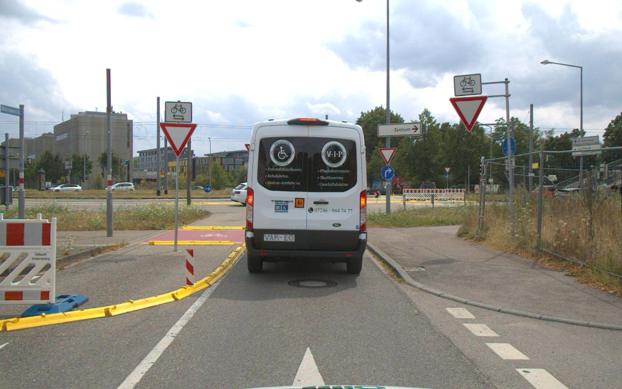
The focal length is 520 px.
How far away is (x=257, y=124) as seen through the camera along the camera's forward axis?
8.11 metres

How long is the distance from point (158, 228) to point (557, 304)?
13.5m

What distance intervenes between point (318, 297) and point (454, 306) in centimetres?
182

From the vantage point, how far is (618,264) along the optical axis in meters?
7.74

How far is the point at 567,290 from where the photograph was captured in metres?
7.34

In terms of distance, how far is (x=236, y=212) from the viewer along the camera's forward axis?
27509 mm

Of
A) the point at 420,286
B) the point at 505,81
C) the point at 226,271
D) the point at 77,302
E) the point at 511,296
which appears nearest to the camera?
the point at 77,302

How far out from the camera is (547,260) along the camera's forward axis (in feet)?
30.5

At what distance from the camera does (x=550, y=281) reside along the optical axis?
7862mm

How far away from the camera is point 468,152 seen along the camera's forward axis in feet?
247

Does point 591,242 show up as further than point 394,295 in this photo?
Yes

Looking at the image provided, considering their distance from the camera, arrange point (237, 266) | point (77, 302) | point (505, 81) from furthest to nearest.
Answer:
1. point (505, 81)
2. point (237, 266)
3. point (77, 302)

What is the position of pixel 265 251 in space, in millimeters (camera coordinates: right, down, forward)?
(-766, 871, 7928)

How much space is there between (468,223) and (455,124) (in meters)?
67.9

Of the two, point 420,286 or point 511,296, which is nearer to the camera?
point 511,296

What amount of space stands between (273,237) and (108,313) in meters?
2.74

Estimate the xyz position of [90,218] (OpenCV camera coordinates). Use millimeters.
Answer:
(-8867, 1017, 20534)

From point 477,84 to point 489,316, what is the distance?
660 centimetres

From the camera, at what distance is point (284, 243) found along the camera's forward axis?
312 inches

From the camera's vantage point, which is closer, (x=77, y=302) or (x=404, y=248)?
(x=77, y=302)

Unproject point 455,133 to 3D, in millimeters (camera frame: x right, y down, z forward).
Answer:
(20802, -8256, 78048)

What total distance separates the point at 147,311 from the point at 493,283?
16.5 feet

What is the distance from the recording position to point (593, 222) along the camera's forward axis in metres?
8.58
